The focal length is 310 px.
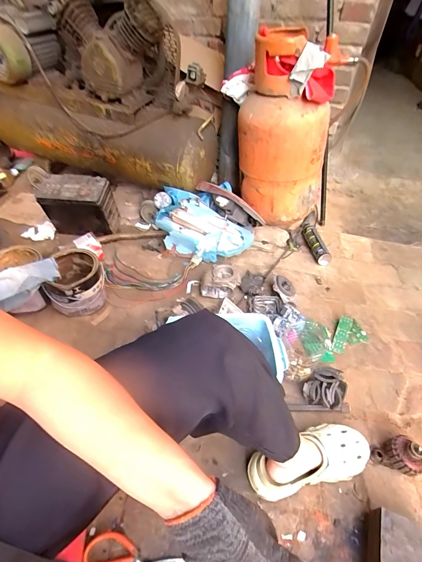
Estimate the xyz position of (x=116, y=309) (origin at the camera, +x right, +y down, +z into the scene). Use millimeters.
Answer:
(-304, 91, 989)

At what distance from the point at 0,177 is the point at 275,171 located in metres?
1.245

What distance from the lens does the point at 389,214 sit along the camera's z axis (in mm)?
1301

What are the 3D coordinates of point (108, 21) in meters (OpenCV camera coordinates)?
(-0.363, -0.916, 1.079)

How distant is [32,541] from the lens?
35.8 centimetres

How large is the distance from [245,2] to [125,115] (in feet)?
2.311

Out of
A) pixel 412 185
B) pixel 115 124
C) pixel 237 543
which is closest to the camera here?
pixel 237 543

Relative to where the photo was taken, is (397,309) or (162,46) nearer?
(397,309)

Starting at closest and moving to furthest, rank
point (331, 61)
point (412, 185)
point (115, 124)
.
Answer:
1. point (331, 61)
2. point (115, 124)
3. point (412, 185)

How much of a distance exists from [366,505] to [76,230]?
1.212 metres

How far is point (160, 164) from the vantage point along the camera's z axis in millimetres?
1170

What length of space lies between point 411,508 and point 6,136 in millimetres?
1840

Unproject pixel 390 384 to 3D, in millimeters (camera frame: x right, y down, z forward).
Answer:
(480, 276, 817)

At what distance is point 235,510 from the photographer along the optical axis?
10.94 inches

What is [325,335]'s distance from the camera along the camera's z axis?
0.916m

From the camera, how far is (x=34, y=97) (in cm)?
118.1

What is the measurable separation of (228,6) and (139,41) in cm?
53.4

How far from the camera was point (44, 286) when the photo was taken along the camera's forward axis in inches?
34.33

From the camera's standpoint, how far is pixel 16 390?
1.002ft

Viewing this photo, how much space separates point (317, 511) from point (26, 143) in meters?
1.634

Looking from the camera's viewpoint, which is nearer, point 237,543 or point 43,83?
point 237,543

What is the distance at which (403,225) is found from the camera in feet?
4.069
